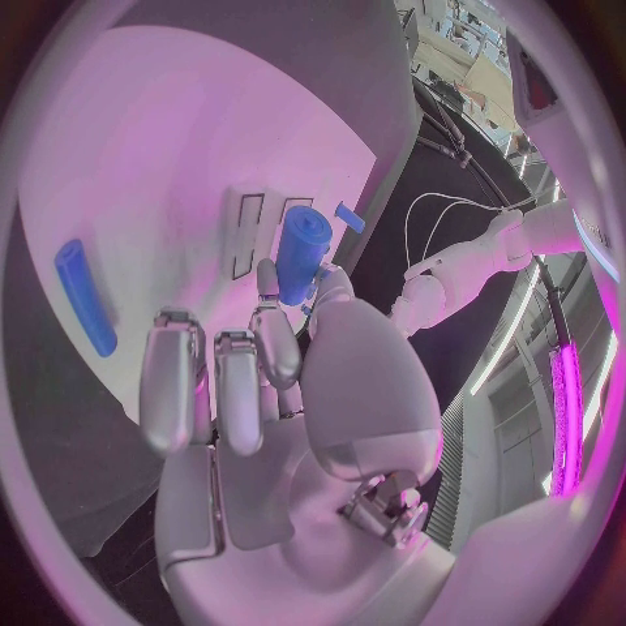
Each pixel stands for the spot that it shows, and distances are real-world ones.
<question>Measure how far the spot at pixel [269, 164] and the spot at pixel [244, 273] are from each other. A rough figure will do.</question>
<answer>Just about 7 centimeters.</answer>
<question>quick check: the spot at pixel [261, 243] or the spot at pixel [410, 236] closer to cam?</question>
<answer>The spot at pixel [261, 243] is nearer the lens.</answer>
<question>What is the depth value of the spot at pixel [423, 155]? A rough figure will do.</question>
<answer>It's about 49 centimeters away.</answer>
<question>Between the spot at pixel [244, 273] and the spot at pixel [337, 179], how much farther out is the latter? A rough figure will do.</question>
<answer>Roughly 6 centimeters farther from the camera.</answer>
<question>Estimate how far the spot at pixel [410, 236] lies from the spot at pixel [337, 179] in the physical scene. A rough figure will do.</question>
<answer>Somewhere around 61 centimeters.</answer>
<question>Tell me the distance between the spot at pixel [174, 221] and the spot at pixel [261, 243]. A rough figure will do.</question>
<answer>approx 7 centimeters</answer>
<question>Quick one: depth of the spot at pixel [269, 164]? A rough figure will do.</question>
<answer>The spot at pixel [269, 164] sits about 11 centimeters away.</answer>
